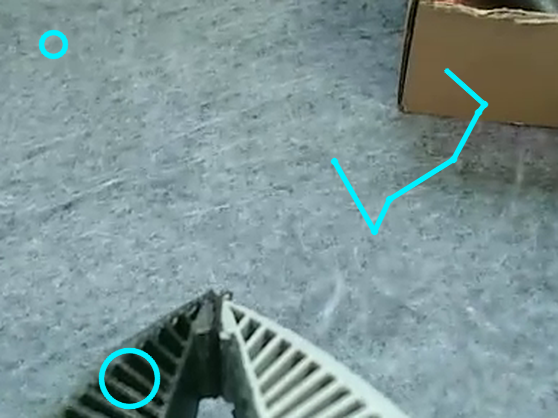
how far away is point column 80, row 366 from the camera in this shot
18 centimetres
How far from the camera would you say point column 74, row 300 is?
19 centimetres
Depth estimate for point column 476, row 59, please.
19 centimetres
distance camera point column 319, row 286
19 centimetres
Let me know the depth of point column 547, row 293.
18 centimetres
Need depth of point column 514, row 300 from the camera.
18 centimetres
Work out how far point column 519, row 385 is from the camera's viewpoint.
17 centimetres
